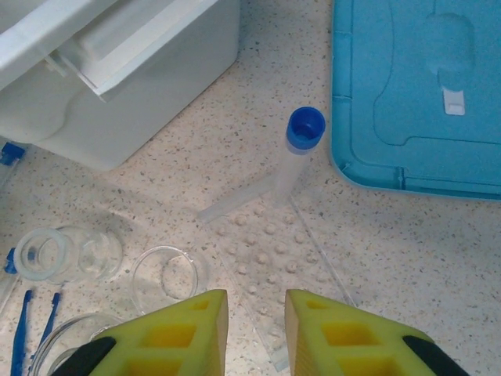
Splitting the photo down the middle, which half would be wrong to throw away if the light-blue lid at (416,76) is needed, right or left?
Right.
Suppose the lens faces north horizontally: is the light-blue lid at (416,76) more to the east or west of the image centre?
East.
